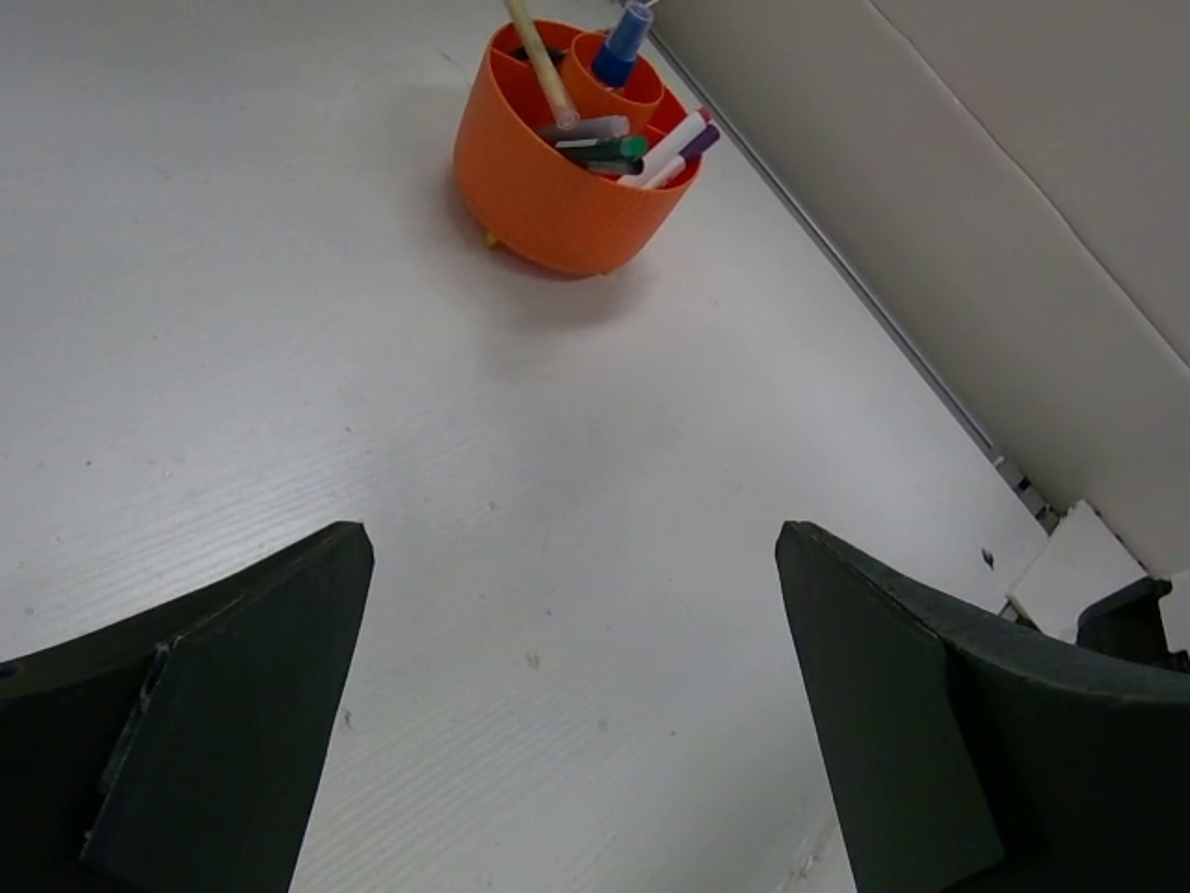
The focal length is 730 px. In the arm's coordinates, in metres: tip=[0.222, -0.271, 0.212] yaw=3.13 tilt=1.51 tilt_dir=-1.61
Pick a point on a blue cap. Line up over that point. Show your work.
Blue cap: pixel (614, 64)
Where the gripper would land: (373, 750)
Gap right in the image ≈ 0.047 m
Gap up in the image ≈ 0.351 m
Image right, in the arm's axes = (cos(yaw), sin(yaw)) = (cos(3.13), sin(3.13)) = (-1.000, 0.012)
Image up, in the arm's axes = (-sin(yaw), cos(yaw)) = (-0.012, -1.000)
Move = gap right × image right + gap up × image up = 0.047 × (-1.000, 0.012) + 0.351 × (-0.012, -1.000) = (-0.051, -0.350) m
Target = tip + move = (0.222, -0.271) + (-0.051, -0.350) = (0.171, -0.621) m
Distance to move = √((-0.051)² + (-0.350)²) = 0.354 m
Lined up already (within 0.02 m)? 0.354 ≥ 0.02, so no
